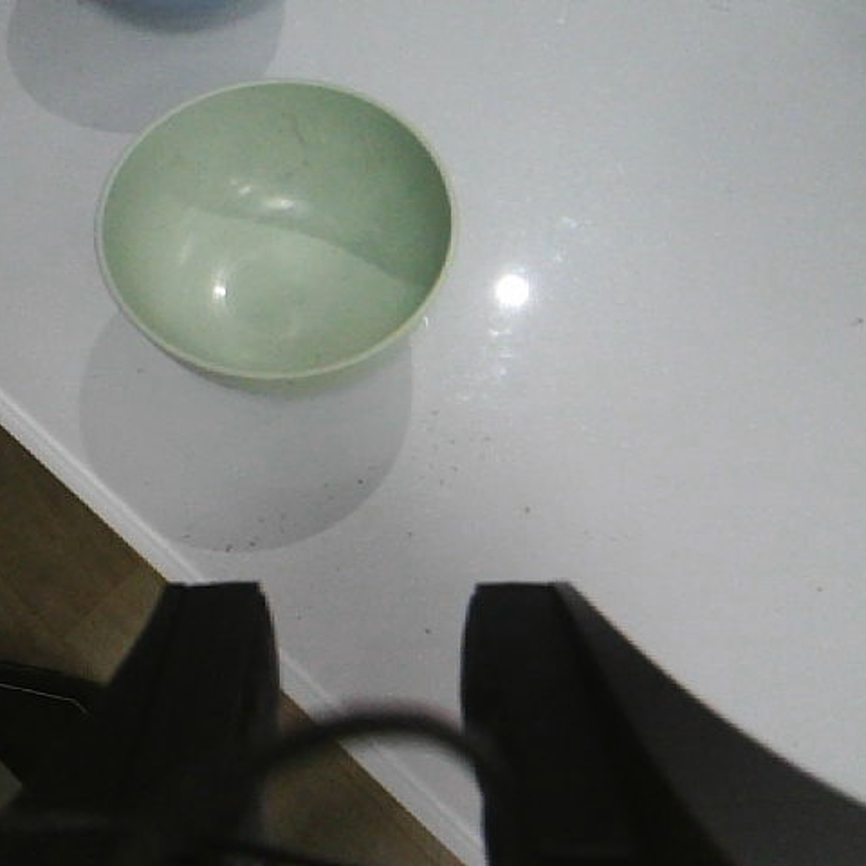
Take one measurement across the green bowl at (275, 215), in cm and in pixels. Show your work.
True size ≈ 13.0 cm
Opposite edges: (98, 230), (450, 230)
Size in the image = 450 - 98 = 352 px
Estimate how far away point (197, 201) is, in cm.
36.8
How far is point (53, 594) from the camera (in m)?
1.100
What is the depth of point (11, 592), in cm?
110.0
